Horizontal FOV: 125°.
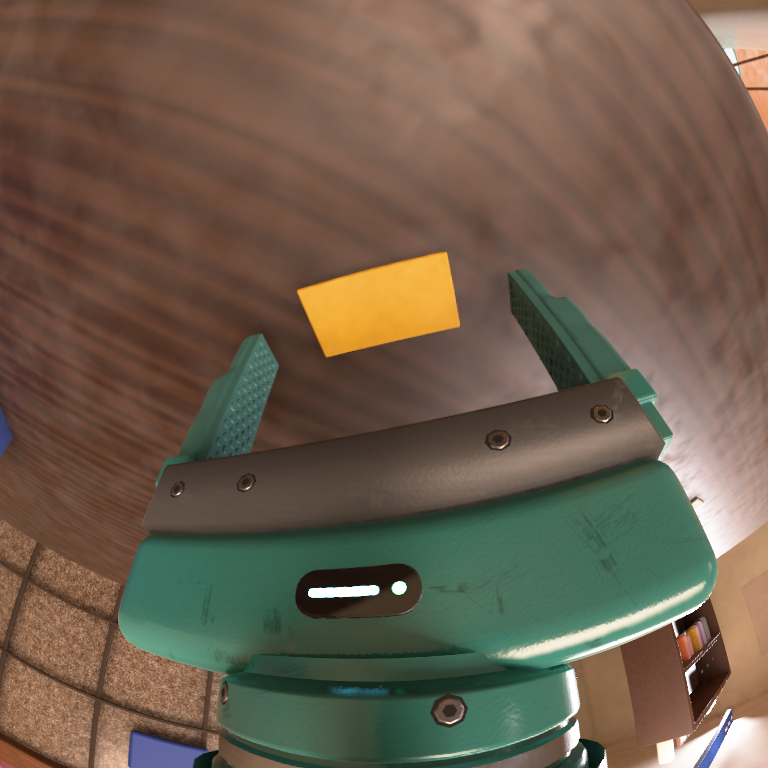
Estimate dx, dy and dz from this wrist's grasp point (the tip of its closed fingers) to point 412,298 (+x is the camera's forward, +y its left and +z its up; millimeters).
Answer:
(8, -13, 11)

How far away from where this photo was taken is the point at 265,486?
0.07 m

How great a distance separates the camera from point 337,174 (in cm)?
12.2

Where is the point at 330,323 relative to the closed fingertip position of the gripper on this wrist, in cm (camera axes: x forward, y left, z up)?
(1.5, 2.6, 0.1)

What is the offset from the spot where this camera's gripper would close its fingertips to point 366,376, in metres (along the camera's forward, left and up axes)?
(0.040, 0.010, -0.024)

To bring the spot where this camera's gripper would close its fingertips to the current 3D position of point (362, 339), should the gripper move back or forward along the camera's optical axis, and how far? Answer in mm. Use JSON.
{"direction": "forward", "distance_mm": 22}

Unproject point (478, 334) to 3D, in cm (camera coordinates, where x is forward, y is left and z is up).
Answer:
(17.3, -4.8, 2.5)

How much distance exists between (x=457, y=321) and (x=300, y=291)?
2.99 inches

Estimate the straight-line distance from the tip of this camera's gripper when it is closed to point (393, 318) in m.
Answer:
0.01

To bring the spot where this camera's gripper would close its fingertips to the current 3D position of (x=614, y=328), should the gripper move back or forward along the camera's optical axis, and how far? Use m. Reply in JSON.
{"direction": "forward", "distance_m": 0.020}

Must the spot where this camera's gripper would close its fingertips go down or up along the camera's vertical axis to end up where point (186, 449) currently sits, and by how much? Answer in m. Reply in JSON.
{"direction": "down", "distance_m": 0.049}

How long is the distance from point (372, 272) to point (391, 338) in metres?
0.04

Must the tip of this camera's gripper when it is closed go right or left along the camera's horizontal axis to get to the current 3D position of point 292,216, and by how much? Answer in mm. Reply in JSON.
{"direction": "left", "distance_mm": 39}

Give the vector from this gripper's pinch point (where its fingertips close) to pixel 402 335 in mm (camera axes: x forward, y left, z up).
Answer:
(21, -9, -4)

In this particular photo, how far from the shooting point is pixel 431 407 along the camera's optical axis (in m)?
0.21

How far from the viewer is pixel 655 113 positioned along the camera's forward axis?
0.09 m

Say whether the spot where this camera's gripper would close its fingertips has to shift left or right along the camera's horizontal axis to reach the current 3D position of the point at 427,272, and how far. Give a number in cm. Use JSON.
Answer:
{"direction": "right", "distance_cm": 1.9}

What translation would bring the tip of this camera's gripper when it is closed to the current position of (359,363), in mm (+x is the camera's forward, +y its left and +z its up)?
(34, 13, -17)

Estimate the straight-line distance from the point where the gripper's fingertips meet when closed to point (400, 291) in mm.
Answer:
17

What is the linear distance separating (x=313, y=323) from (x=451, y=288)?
0.221ft
